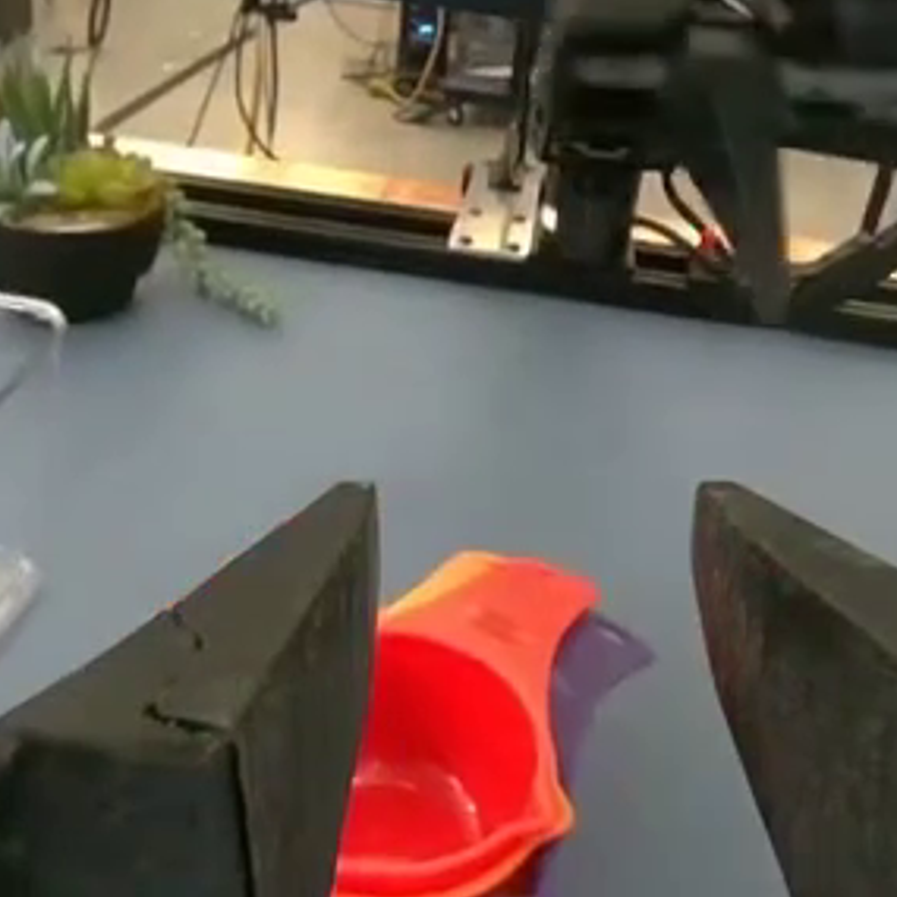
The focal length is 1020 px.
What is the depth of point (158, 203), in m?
0.53
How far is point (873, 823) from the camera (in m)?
0.07
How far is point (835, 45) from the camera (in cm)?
30.5
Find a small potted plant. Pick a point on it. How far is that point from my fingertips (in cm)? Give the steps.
Where the fingertips would meet: pixel (541, 524), depth ≈ 11.0 cm
Small potted plant: pixel (77, 212), depth ≈ 49.9 cm
Forward = object depth − fingertip depth = 49.9 − 11.0 = 38.9 cm
Right of the fingertips ≈ -19.1 cm
Down from the fingertips ≈ -8.5 cm
Straight-line distance = √(forward² + right² + down²) = √(38.9² + (-19.1)² + (-8.5)²) = 44.2 cm
